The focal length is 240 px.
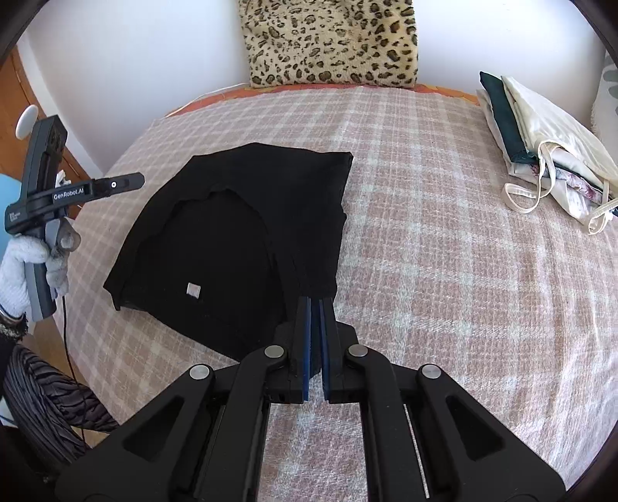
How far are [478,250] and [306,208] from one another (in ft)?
0.497

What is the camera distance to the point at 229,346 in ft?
0.501

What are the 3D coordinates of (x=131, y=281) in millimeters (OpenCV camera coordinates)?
(-180, 38, 191)

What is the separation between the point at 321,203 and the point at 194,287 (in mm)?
129

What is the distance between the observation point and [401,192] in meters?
0.210

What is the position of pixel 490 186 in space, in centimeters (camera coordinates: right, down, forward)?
(19.0, -6.0, 19.5)

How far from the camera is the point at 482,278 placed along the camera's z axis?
0.497 ft

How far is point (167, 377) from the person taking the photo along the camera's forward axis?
0.152 m

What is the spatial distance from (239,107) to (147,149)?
240 millimetres

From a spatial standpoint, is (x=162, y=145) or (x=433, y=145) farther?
(x=162, y=145)

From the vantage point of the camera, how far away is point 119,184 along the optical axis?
0.188 m

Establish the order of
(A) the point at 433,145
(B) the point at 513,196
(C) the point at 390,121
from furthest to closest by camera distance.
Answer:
(C) the point at 390,121 → (A) the point at 433,145 → (B) the point at 513,196

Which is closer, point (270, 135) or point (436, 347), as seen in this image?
point (436, 347)

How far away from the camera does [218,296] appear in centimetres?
17.3

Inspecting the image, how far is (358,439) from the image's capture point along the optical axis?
111mm

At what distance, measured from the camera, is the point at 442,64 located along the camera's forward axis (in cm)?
34.7

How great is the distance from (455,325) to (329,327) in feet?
0.352

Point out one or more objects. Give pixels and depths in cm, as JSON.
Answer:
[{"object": "leopard-print cushion", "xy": [332, 43], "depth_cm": 33.7}, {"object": "small dark garment", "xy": [240, 239], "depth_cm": 19.7}]
